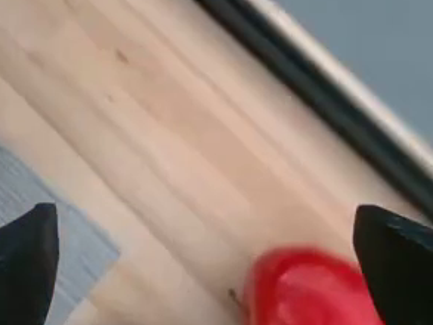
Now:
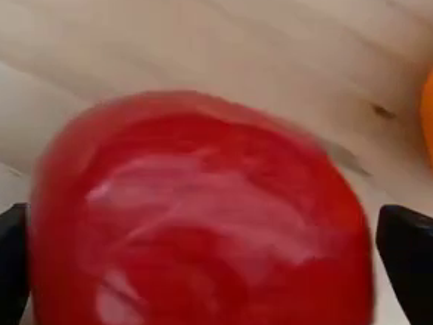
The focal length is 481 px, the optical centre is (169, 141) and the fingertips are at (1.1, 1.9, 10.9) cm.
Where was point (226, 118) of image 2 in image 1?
[329, 256]
